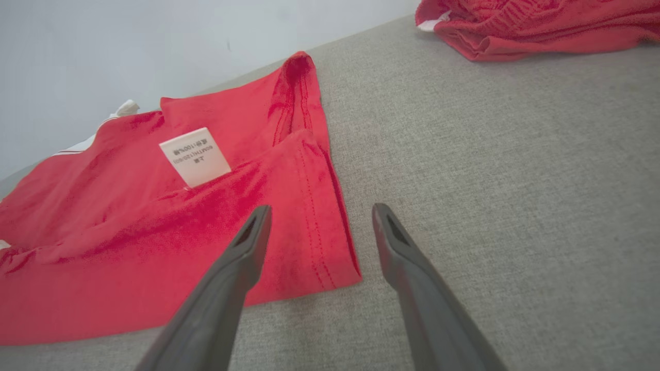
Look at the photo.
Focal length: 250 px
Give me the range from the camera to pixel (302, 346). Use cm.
11.5 centimeters
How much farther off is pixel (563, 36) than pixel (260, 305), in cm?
3.6 centimeters
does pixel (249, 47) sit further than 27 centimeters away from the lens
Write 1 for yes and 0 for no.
1
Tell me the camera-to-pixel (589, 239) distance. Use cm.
10.9 centimeters
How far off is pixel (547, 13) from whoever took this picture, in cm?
15.6 centimeters
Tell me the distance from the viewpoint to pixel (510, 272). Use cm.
11.0 centimeters
